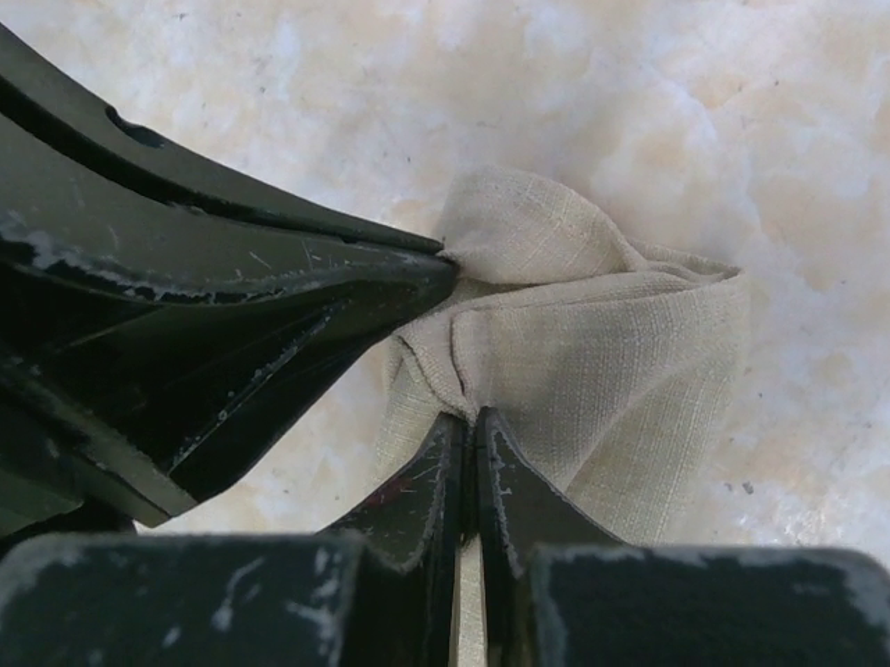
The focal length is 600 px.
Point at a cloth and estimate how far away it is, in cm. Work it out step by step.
Position in the image: (586, 336)
Opposite edges: (429, 315), (721, 421)
Span in the image = √((721 − 429)² + (421 − 315)²) = 311 px
True span ≈ 7.8 cm
Depth = focal length × true span ÷ span in the image = 600 × 7.8 ÷ 311 = 15.0 cm
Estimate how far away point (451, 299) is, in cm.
15.9
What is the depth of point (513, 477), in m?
0.099
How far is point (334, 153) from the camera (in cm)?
19.4
